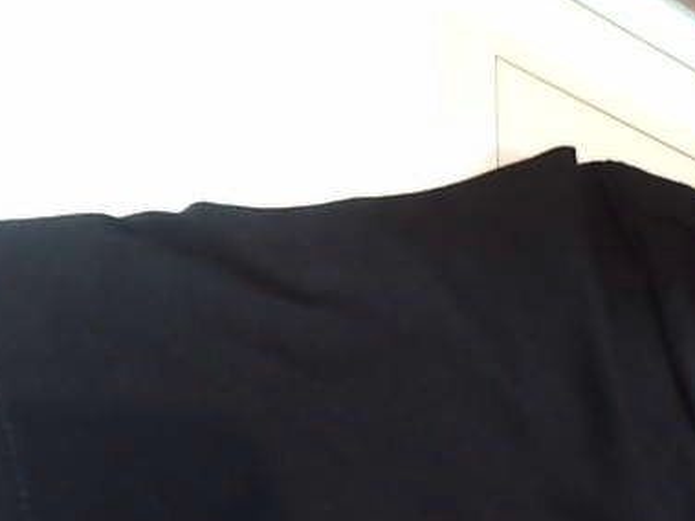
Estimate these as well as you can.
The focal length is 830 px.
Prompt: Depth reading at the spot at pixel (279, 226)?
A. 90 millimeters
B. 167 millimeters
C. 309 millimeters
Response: B.

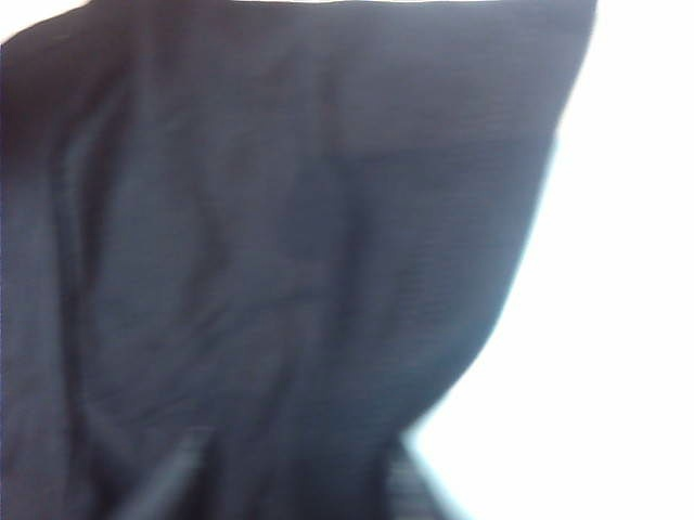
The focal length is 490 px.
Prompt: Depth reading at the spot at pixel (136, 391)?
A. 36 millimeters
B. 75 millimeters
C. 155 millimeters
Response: C.

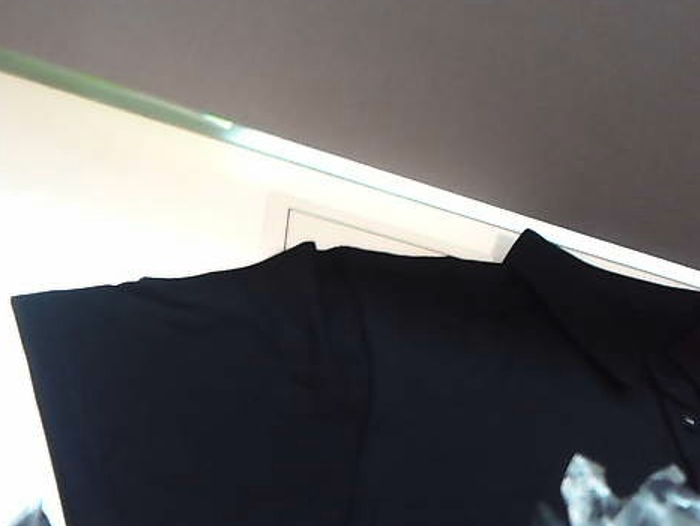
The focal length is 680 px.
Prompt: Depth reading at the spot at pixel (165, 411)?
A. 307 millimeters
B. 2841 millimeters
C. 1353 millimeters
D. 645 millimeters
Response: A.

